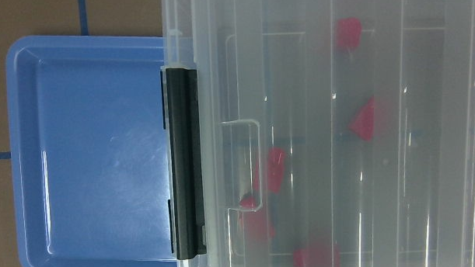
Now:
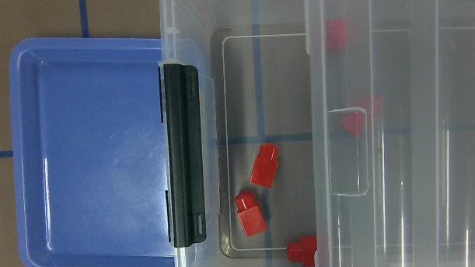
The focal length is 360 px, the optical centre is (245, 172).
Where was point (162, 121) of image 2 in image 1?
[165, 127]
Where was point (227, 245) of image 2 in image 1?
[230, 250]
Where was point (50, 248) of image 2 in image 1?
[50, 252]
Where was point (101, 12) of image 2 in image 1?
[101, 8]
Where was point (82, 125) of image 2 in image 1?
[81, 126]
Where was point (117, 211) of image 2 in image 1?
[118, 215]
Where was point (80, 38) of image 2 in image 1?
[79, 36]
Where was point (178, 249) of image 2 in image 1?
[181, 261]
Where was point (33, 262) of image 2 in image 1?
out of view
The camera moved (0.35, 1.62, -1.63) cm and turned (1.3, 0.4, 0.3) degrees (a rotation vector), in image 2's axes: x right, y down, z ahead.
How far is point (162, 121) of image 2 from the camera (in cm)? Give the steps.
In image 1: (165, 127)
Lens distortion: small
With the camera's turn undone = (165, 127) rotated by (-1.3, -0.4, -0.3) degrees = (162, 136)
Disparity in y = 136 − 121 = 15 px
Pixels from centre = 136 − 172 = -36 px
Depth = (focal length × move down − pixels from centre × move ahead) / disparity = (360 × 1.62 − (-36) × (-1.63)) / 15 = (583.2 − 58.68) / 15 = 524.52 / 15 = 35.0 cm
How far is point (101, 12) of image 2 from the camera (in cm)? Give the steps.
In image 1: (101, 8)
Lens distortion: small
With the camera's turn undone = (101, 8) rotated by (-1.3, -0.4, -0.3) degrees = (99, 18)
Disparity in y = 18 − 12 = 6 px, too small to triangulate
Depth by eye ≈ 50.0 cm
